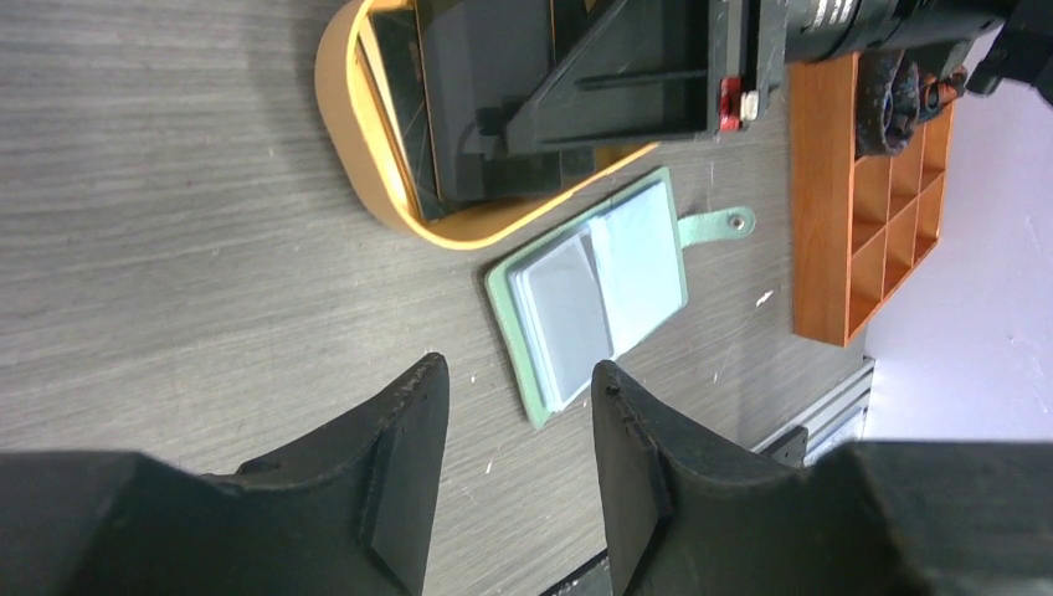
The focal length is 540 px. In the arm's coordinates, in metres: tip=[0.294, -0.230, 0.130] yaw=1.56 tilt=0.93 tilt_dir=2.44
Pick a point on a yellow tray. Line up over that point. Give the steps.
Yellow tray: at (349, 83)
Going straight down, the gripper lands at: (350, 302)
Gap right in the image ~ -0.013 m
Gap up in the image ~ 0.084 m
Image right, in the arm's axes = (cos(yaw), sin(yaw)) = (cos(1.56), sin(1.56)) = (0.011, 1.000)
Image up, in the arm's axes = (-sin(yaw), cos(yaw)) = (-1.000, 0.011)
Move = gap right * image right + gap up * image up = -0.013 * (0.011, 1.000) + 0.084 * (-1.000, 0.011) = (-0.084, -0.012) m
Target = tip + move = (0.294, -0.230) + (-0.084, -0.012) = (0.210, -0.242) m
Distance to move = sqrt((-0.084)**2 + (-0.012)**2) = 0.085 m
Lined up before the move (within 0.02 m)? 0.085 >= 0.02, so no
